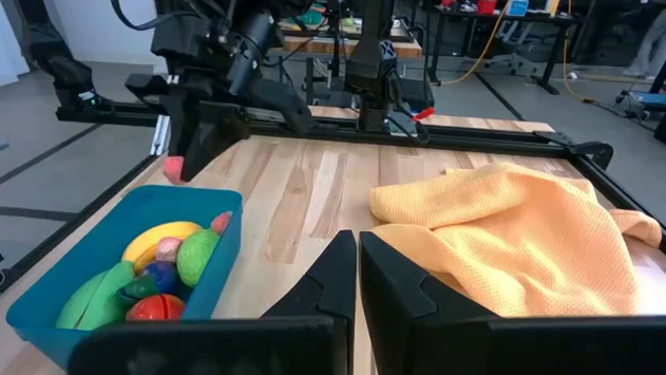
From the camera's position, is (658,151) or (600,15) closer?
(658,151)

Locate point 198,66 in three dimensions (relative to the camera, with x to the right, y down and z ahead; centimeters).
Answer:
(-12.3, -11.2, 31.5)

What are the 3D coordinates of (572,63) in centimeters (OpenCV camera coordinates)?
(308.1, -158.7, 438.7)

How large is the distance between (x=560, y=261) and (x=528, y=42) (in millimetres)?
4737

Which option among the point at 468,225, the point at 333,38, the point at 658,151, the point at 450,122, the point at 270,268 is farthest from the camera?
the point at 658,151

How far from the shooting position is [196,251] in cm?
33.1

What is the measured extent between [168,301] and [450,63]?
15.775 feet

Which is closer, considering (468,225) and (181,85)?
(181,85)

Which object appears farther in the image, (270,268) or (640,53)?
(640,53)

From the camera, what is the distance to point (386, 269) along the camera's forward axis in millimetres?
78

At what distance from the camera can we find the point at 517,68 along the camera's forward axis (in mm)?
4361

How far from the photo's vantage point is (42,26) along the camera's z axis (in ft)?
1.936

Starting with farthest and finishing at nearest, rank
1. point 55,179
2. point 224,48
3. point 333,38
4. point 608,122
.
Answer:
point 608,122
point 55,179
point 333,38
point 224,48

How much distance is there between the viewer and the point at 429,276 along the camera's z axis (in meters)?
0.076

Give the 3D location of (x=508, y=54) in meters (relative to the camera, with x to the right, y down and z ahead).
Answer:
(2.223, -1.687, 4.338)

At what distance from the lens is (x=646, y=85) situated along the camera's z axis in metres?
3.868

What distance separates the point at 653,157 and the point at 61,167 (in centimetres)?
415.3

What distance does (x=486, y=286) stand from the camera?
323 millimetres

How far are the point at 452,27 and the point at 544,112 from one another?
172.3cm

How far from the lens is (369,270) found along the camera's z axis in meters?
0.087

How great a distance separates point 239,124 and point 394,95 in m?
0.355

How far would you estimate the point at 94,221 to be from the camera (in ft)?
1.413

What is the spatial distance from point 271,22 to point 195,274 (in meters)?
0.256
